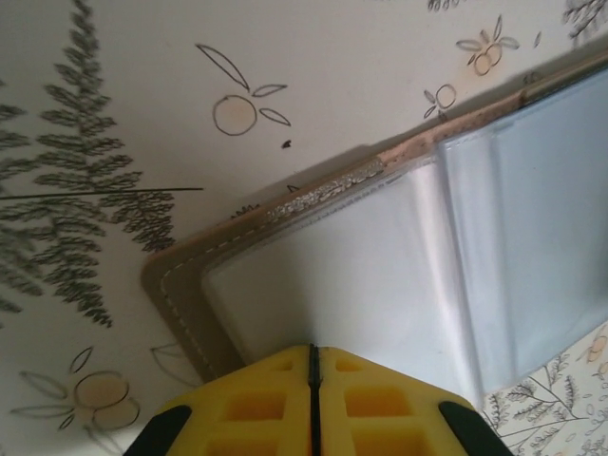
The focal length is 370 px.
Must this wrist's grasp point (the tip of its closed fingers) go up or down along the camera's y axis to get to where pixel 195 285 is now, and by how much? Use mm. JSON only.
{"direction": "up", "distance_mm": 22}

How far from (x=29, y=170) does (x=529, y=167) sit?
0.118 metres

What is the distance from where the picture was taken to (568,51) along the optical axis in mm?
100

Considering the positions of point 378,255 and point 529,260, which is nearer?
point 378,255

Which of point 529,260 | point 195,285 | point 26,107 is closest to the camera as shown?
point 26,107

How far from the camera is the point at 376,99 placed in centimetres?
8.3

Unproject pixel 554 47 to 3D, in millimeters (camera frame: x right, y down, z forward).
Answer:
(66, -49, 98)

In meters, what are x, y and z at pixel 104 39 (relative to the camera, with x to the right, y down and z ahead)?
(-0.034, -0.032, 0.061)

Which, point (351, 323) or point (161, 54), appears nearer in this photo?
point (161, 54)

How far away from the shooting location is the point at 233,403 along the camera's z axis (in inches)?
2.71

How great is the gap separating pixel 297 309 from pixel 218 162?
4.0 centimetres

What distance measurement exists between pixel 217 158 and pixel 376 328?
6.2 cm

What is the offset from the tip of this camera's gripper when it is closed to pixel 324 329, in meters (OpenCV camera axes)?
(0.003, -0.008, 0.002)

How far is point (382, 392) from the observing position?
7.0 centimetres

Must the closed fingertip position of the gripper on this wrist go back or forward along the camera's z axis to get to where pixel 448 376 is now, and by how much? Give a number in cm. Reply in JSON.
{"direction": "forward", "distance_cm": 2.6}

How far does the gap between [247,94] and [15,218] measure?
4.7 cm

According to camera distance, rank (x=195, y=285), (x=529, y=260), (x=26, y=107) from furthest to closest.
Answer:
(x=529, y=260), (x=195, y=285), (x=26, y=107)

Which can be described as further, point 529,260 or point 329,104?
point 529,260

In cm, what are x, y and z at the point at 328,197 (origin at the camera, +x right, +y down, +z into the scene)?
(0.5, -0.7, 8.5)

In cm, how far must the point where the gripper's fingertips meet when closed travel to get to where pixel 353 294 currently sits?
2.0

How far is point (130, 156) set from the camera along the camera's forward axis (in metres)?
0.068

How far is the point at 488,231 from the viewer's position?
10.6 centimetres

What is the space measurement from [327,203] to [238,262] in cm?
2.4

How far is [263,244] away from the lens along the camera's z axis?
0.083 meters

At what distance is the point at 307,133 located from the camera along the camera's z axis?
0.263ft

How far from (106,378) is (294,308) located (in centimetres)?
4.4

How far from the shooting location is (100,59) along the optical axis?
6.2cm
